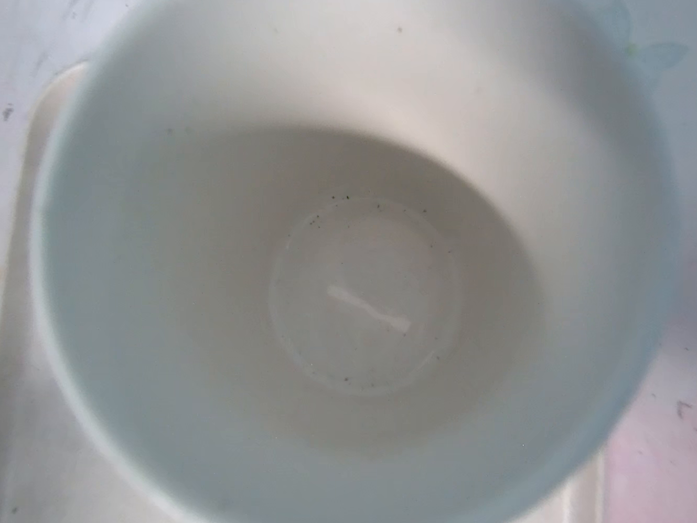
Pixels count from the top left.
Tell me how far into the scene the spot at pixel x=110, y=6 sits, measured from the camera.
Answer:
About 20.3 centimetres.
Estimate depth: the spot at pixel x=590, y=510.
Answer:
About 14.7 centimetres.
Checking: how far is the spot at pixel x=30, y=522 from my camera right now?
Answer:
About 18.3 centimetres.
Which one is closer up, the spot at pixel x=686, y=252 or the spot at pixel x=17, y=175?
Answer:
The spot at pixel x=686, y=252.
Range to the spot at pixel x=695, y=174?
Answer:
About 15.0 centimetres.
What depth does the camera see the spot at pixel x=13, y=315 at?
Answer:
About 19.4 centimetres.
